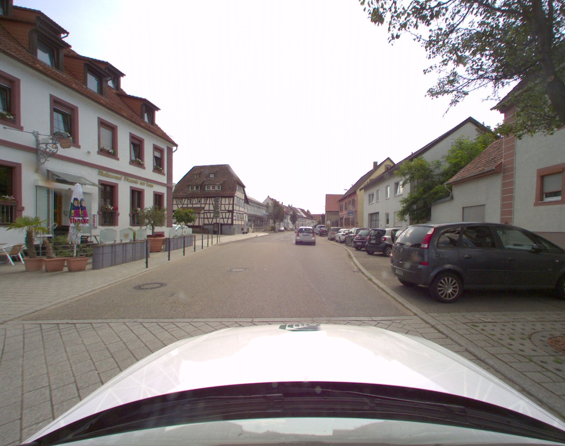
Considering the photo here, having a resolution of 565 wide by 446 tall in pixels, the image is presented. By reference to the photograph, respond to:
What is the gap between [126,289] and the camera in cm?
640

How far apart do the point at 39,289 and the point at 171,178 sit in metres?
15.3

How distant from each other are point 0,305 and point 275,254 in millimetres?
10383

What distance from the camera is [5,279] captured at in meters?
7.33

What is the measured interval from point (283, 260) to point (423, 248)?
7.19 meters

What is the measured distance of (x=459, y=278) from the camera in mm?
4985

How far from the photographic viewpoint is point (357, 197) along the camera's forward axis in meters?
40.7

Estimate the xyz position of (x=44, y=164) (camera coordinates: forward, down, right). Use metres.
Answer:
(11.51, -2.48, -10.19)

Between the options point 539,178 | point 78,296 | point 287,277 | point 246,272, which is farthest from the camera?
point 539,178

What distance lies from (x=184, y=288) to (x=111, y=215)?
11.7 meters

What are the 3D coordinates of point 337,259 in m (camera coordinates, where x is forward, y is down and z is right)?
(11.91, 1.75, 2.66)

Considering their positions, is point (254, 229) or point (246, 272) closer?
point (246, 272)

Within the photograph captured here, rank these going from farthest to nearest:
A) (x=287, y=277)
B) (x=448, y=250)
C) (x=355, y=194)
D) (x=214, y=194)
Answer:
(x=214, y=194) → (x=355, y=194) → (x=287, y=277) → (x=448, y=250)

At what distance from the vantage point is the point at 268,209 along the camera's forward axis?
70.4 metres

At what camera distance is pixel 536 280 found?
4.81 meters

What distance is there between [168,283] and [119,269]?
11.3 ft

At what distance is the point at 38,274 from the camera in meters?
8.10

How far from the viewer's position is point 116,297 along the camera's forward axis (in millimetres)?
5671

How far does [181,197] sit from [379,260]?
41.0 m

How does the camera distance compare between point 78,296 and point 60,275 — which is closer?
point 78,296

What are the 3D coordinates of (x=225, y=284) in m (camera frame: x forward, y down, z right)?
(6.90, 1.64, -1.52)

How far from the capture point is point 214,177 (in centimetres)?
4607

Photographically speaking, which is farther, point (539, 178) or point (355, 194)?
point (355, 194)
